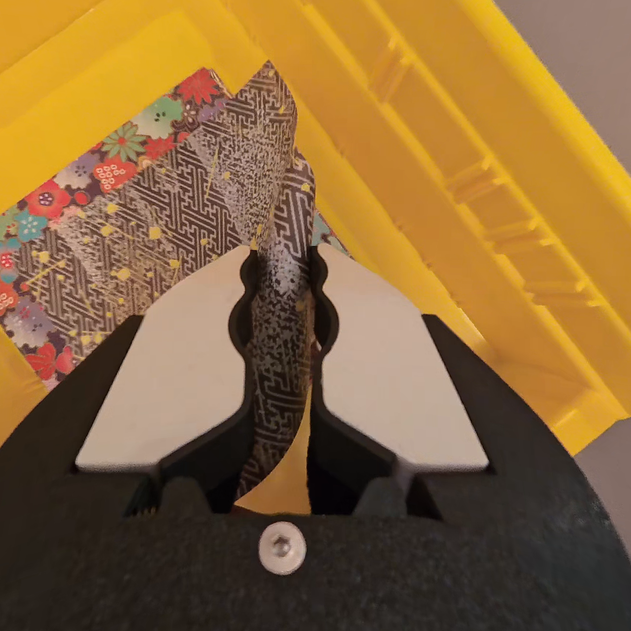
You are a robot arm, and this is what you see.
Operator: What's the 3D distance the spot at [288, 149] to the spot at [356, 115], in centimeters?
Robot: I get 3.5 cm.
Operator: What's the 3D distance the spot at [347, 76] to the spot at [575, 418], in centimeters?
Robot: I get 15.1 cm.
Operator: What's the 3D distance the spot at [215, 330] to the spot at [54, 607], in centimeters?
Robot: I get 5.3 cm.
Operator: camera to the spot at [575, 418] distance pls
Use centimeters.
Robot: 15.2 cm.
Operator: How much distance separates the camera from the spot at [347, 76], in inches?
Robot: 5.5 in or so.
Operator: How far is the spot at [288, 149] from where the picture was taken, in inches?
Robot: That's 5.5 in.
